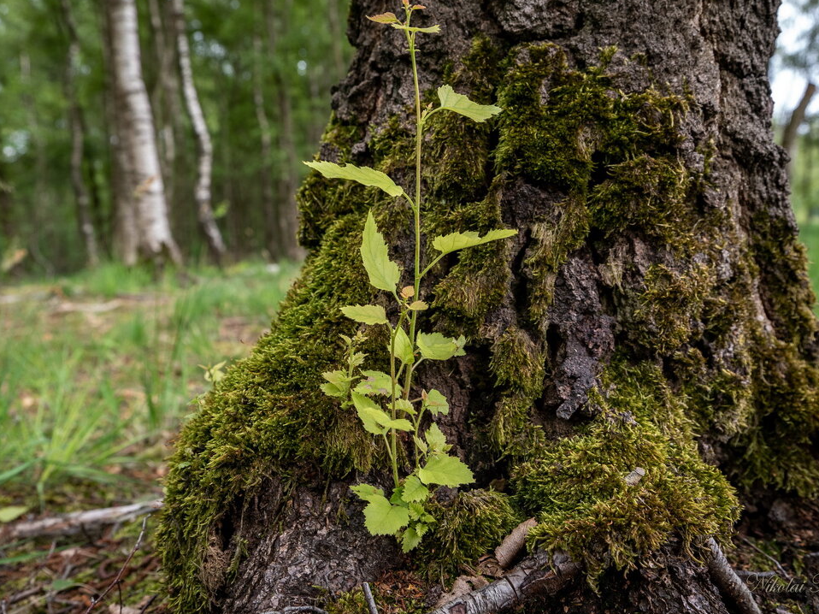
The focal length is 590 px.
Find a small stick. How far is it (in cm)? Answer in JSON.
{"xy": [731, 583], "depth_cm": 45.6}
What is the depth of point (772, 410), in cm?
58.3
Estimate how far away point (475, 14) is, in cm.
55.4
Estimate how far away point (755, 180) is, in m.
0.597
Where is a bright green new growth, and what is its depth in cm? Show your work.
Pixel: (403, 339)
Edge pixels: (403, 548), (412, 7)
Apparent size = sqrt((412 - 403)^2 + (548 - 7)^2) = 541 px
Actual size ≈ 42.5 cm
Depth = focal length * actual size / apparent size = 590 * 42.5 / 541 = 46.3 cm
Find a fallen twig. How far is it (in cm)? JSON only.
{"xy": [73, 522], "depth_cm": 74.7}
